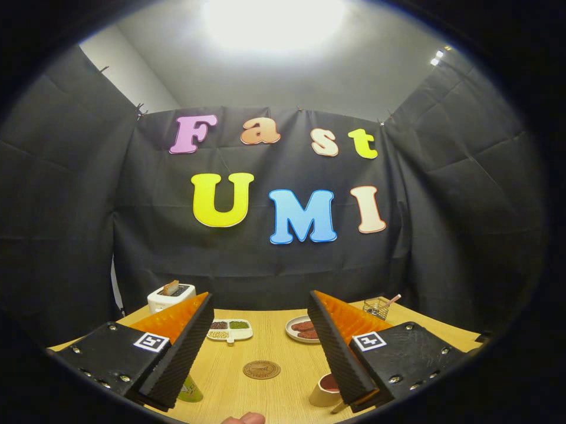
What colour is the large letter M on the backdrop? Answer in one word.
Blue
the depth at the white divided dish at (230, 330)?
48.6 cm
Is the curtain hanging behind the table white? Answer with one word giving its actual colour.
Black
distance camera the spot at pixel (300, 211)
88.8 cm
How far off is the spot at pixel (336, 269) from whoever took this picture?
86.7 cm
Range to the spot at pixel (142, 138)?
80.1 cm
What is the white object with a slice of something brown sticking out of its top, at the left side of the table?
It is a toaster with bread in it.
